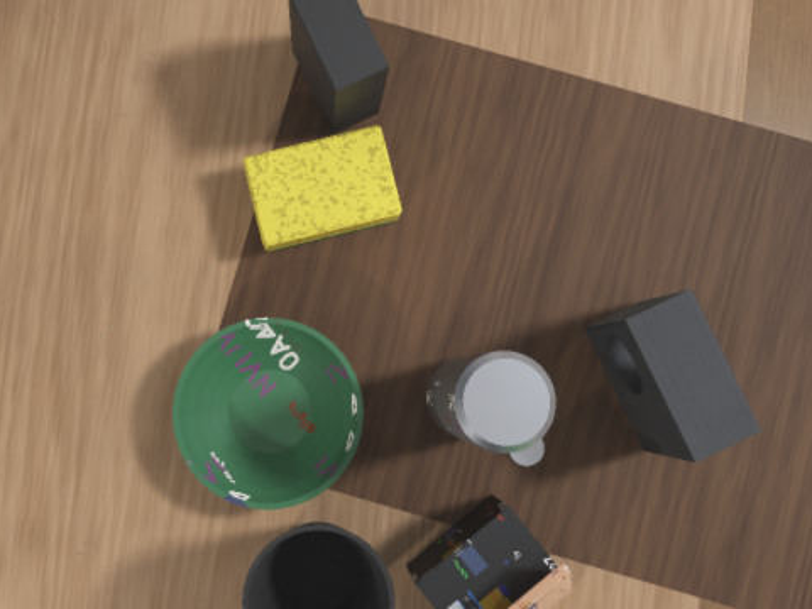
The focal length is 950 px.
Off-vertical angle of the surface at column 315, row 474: 43 deg
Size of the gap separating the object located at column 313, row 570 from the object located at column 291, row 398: 0.012m
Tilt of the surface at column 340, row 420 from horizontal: 45 deg
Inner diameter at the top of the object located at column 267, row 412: 0.111m
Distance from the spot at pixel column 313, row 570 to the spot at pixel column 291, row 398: 0.111m
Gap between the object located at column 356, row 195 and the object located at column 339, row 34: 0.008m
